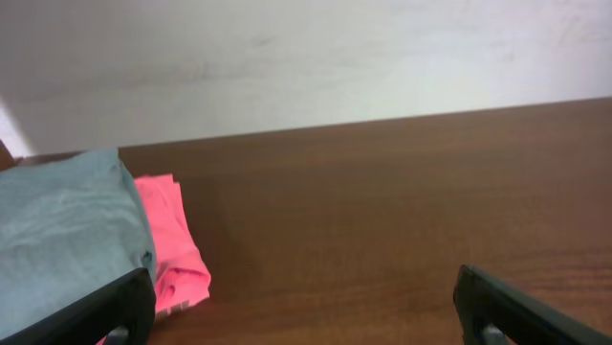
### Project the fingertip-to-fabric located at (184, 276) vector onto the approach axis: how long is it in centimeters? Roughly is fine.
Something like 13 cm.

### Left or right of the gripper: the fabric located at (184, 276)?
From what I can see, left.

